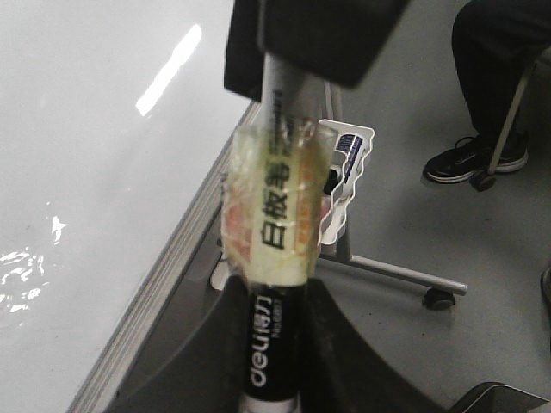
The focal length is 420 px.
how much further is pixel column 403, row 100 than pixel column 15, row 284 from the cam
131.5 cm

Say the depth of pixel column 490, row 16.
92.7 cm

From the camera, how far is pixel column 438, row 246?
118.4 cm

Distance, pixel column 459, row 360 to pixel column 438, row 246?
30.3 cm

Distance from camera: which is greater, pixel column 133, row 104 or pixel column 329, row 267?
pixel column 329, row 267

Estimate the camera's range to pixel column 459, row 360.
100.2 cm

